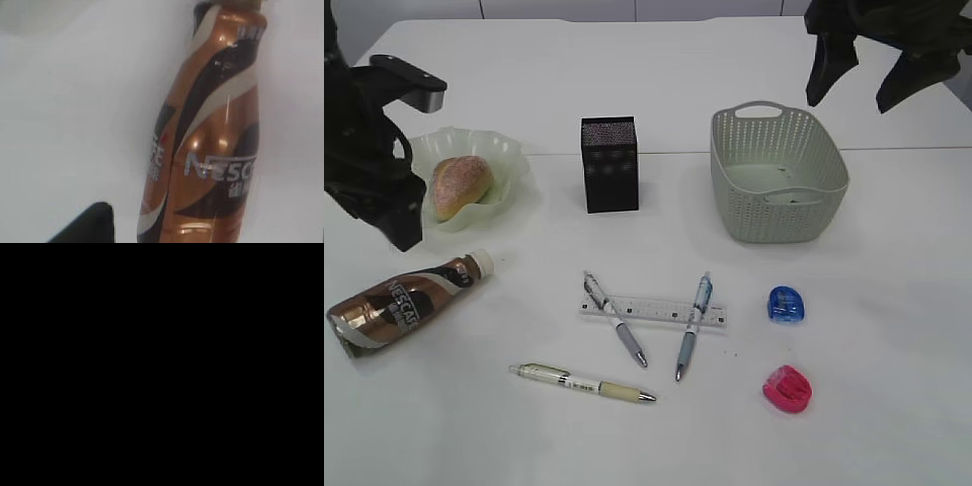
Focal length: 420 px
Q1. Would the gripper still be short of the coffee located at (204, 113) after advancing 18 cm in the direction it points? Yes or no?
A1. No.

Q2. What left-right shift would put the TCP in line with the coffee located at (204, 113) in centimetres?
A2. Left: 0.6 cm.

